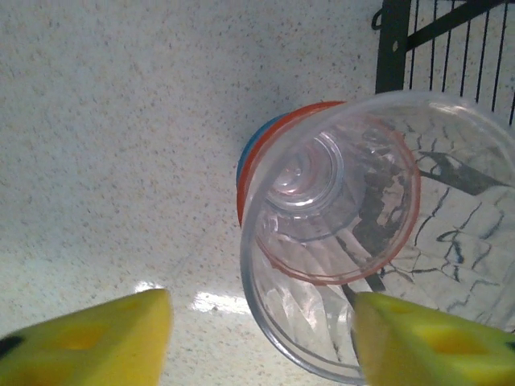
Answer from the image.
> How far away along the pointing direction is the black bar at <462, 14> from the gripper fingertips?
16.1 cm
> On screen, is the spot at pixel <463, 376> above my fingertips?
no
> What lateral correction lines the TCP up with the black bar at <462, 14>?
right: 12.5 cm
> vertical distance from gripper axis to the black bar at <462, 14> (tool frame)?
up: 8.4 cm
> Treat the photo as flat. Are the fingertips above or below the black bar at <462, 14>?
below
